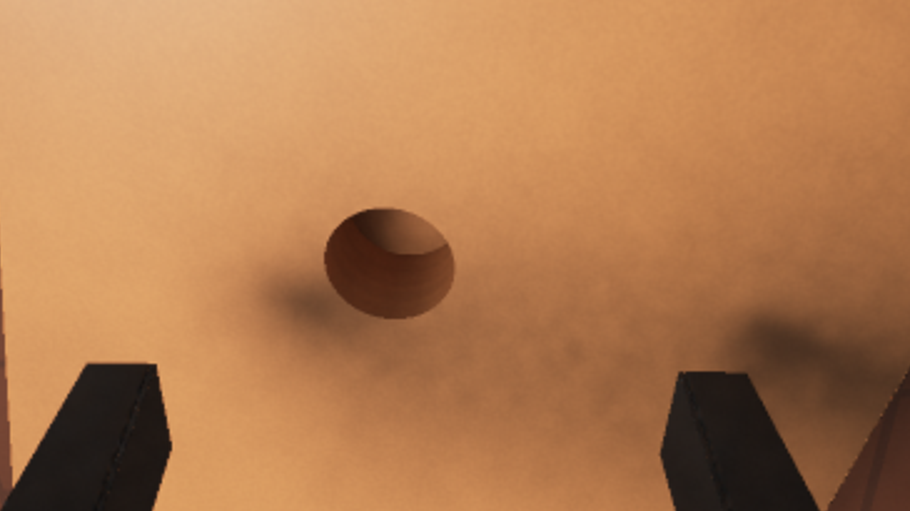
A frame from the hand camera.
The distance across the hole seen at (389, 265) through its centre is 19 mm.
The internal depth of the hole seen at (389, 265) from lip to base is 18 mm.
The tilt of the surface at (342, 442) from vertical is 90°.
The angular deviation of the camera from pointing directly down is 32°.
